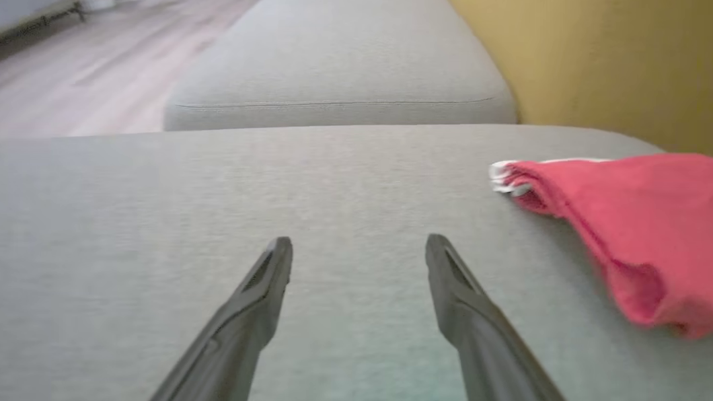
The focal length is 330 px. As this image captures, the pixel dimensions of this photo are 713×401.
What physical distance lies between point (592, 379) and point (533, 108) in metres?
0.442

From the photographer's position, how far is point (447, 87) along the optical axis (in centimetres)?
48.4

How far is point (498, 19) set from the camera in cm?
63.2

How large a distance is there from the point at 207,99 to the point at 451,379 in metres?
0.491

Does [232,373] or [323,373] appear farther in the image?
[323,373]

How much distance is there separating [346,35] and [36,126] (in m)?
1.324

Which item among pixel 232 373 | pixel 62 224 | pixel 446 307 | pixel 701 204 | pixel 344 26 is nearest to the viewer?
pixel 232 373

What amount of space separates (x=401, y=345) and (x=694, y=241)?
159 millimetres

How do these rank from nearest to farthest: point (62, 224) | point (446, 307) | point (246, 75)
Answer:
point (446, 307), point (62, 224), point (246, 75)

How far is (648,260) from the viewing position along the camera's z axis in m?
0.145

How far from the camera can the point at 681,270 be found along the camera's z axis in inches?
5.63

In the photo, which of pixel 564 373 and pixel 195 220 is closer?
pixel 564 373

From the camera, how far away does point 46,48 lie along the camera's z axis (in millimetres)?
1946

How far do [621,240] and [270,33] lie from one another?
63.2 cm

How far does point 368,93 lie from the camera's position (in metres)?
0.479

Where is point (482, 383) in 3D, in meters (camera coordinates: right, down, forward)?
(0.026, 0.038, 0.066)

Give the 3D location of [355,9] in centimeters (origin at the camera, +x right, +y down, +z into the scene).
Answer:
(-0.2, -40.4, 71.8)

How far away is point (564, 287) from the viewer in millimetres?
188

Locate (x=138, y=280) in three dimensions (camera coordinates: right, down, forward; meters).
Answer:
(-0.129, 0.047, 0.190)

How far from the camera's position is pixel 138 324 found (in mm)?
169

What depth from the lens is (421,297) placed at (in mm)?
182

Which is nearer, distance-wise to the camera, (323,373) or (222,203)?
(323,373)

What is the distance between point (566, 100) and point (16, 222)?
592 mm
